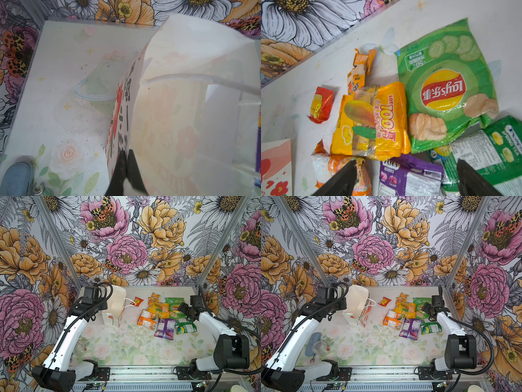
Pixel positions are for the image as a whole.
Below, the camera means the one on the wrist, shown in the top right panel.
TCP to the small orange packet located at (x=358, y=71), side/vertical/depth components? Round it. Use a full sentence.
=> The displacement from the fingertips to the small orange packet located at (x=358, y=71) in the end-effector frame is 0.11 m left, 0.03 m up and 0.21 m forward.
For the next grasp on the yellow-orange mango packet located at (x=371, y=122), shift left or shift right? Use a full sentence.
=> To center on the yellow-orange mango packet located at (x=371, y=122), the arm must translate left.
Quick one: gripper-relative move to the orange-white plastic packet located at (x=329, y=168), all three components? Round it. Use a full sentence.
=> In the end effector's own frame, reaching the orange-white plastic packet located at (x=329, y=168) takes a move of 0.15 m left, 0.11 m down and 0.08 m forward.
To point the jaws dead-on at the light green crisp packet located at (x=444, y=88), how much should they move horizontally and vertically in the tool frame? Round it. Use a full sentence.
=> To face the light green crisp packet located at (x=444, y=88) head-on, the hand should translate 0.07 m right and 0.02 m up.
